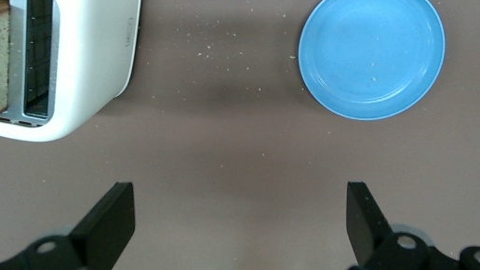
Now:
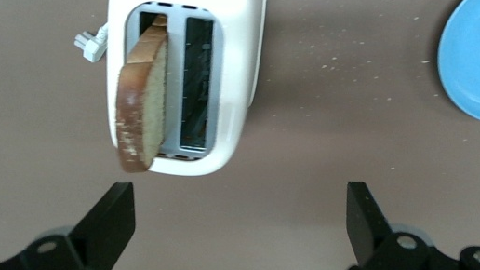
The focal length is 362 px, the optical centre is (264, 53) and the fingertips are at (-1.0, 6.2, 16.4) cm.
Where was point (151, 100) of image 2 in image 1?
out of view
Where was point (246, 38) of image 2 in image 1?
[88, 18]
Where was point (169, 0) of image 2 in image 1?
out of view
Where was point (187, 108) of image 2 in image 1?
[39, 79]
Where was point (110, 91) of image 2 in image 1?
out of view
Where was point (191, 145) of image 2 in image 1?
[36, 113]
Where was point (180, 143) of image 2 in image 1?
[25, 110]
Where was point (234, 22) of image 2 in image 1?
[72, 2]
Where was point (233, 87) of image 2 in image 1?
[73, 61]
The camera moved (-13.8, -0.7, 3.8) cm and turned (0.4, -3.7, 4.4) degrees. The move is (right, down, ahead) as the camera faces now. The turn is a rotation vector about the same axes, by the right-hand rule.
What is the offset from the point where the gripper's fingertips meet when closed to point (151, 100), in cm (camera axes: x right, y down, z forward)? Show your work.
Match in image 1: out of view, so can't triangulate
Estimated depth ≈ 28.5 cm
Right of the camera = (x - centre x) * depth / focal length = (151 - 264) * 28.5 / 362 = -8.9 cm
Down from the camera = (y - centre y) * depth / focal length = (100 - 53) * 28.5 / 362 = 3.7 cm
From the fingertips = (right, down, depth) - fingertips = (-8.9, 3.7, 28.5) - (-1.0, 6.2, 16.4) = (-7.9, -2.5, 12.1) cm
Between the fingers? no
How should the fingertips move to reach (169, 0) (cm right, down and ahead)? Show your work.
Match in image 1: out of view, so can't triangulate
Estimated depth ≈ 30.9 cm
Right of the camera = (x - centre x) * depth / focal length = (169 - 264) * 30.9 / 362 = -8.1 cm
Down from the camera = (y - centre y) * depth / focal length = (0 - 53) * 30.9 / 362 = -4.5 cm
From the fingertips = (right, down, depth) - fingertips = (-8.1, -4.5, 30.9) - (-1.0, 6.2, 16.4) = (-7.1, -10.7, 14.5) cm
Between the fingers? no
